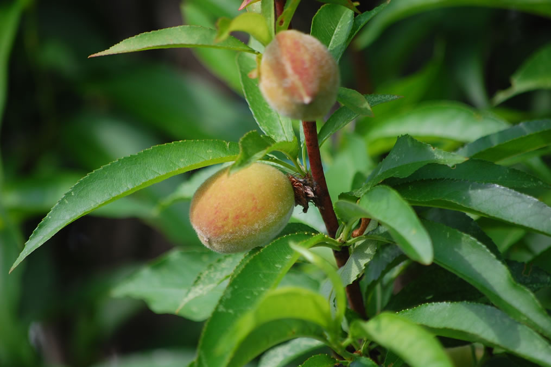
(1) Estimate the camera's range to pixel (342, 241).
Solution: 32.1 centimetres
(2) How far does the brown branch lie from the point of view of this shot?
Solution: 32.0 centimetres
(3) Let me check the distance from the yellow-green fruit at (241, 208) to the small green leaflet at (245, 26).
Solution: 6.9 centimetres
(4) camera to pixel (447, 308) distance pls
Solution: 29.0 centimetres
